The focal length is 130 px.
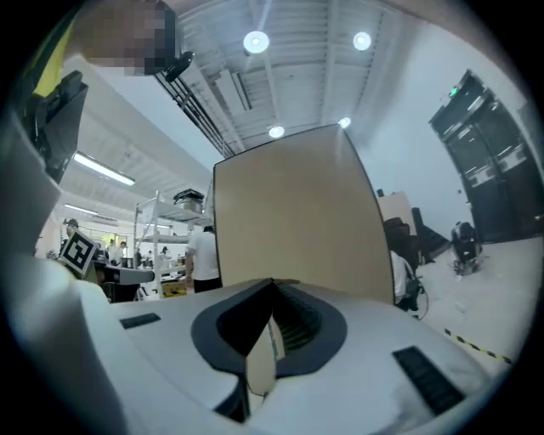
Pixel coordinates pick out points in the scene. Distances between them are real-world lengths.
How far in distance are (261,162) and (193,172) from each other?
1713 mm

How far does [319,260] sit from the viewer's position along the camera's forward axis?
1.769ft

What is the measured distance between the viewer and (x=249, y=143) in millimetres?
5167

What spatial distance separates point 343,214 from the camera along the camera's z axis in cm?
53.9

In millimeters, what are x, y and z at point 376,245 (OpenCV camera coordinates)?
(449, 132, 468)

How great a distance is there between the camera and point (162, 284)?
1.114m

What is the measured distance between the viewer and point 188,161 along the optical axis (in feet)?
5.210

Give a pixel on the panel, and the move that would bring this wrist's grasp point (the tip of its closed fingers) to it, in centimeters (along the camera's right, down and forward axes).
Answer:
(297, 212), offset (12.4, -6.7, 50.1)

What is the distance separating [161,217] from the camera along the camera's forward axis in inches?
68.49

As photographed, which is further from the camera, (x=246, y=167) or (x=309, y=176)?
(x=246, y=167)

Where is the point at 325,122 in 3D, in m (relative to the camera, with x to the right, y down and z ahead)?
(2.126, -3.844, 4.413)

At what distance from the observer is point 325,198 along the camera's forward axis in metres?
0.579

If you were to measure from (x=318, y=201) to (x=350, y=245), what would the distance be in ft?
0.815

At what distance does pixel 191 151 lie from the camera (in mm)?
1536

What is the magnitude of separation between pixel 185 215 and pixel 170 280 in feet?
3.458

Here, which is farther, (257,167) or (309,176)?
(257,167)

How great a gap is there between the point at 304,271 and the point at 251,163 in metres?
0.664
